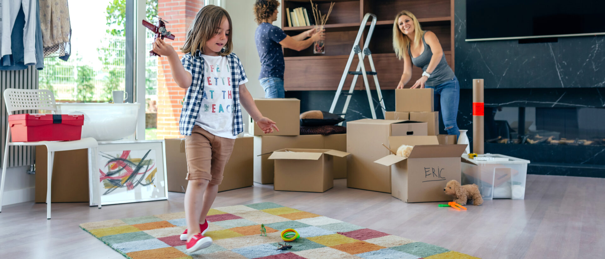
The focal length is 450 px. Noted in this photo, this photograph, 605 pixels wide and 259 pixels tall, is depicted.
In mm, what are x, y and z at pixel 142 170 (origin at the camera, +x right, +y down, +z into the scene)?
(-926, 235, 2588)

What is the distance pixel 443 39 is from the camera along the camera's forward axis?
4.12 meters

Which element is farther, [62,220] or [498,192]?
[498,192]

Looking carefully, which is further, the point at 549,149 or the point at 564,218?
the point at 549,149

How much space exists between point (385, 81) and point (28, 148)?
2.74 m

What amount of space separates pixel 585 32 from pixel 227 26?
3186 mm

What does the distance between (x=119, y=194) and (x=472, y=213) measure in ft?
6.18

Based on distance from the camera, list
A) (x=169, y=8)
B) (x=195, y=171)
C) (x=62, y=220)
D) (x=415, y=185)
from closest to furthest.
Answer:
(x=195, y=171), (x=62, y=220), (x=415, y=185), (x=169, y=8)

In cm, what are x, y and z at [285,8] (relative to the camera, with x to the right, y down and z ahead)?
(-16, -115, 423)

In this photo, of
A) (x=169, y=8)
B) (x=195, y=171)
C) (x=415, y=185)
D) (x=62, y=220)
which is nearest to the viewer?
(x=195, y=171)

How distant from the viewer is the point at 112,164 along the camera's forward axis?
2508 millimetres

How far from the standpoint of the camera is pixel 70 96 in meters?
2.86

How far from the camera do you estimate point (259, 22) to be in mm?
3520

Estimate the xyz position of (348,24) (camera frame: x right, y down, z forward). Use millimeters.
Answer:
(423, -954, 4070)

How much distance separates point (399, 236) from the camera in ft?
5.95

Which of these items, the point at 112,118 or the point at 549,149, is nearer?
the point at 112,118

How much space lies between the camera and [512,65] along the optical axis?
12.2ft

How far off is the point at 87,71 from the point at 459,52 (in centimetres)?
295

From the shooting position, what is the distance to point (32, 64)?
243 centimetres

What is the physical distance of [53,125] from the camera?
2213 millimetres

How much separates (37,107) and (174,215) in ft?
3.43

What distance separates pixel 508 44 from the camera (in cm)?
376

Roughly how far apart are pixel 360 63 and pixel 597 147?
82.7 inches
